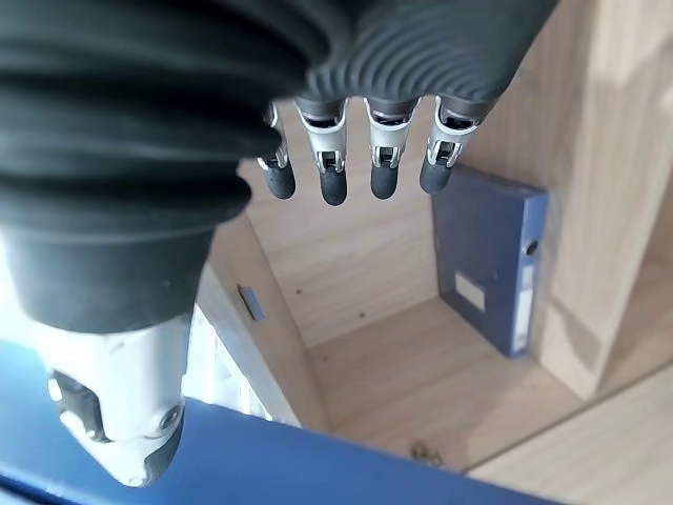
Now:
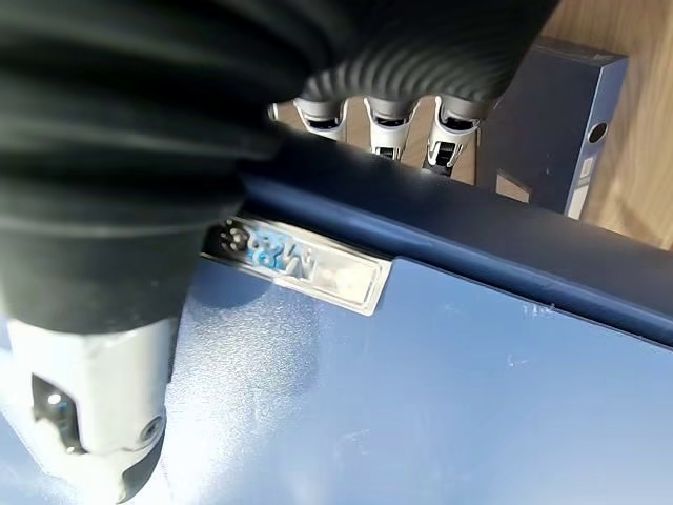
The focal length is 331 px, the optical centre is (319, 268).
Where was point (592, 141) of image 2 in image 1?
[528, 254]
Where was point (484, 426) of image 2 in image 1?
out of view
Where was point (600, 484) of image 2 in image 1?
out of view
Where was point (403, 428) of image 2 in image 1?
out of view
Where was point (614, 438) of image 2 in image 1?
out of view
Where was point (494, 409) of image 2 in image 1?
out of view
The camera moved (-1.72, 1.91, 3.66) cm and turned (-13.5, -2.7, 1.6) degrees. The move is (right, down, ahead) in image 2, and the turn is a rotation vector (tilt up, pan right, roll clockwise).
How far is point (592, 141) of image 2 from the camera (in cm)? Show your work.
Match in image 1: (528, 254)
Lens distortion: small
Corrected for the turn = (528, 254) rotated by (13.5, 2.7, -1.6) degrees = (558, 165)
Shift in x = 558 - 592 = -34 px
Pixels from centre = 558 - 319 = 239 px
Depth = (focal length * move right - pixels from centre * move ahead) / shift = (331 * (-1.72) - 239 * 3.66) / (-34) = (-569.32 - 874.74) / (-34) = -1444.06 / (-34) = 42.5 cm
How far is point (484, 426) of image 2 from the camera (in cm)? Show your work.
Match in image 1: out of view, so can't triangulate
Depth by eye ≈ 11.6 cm
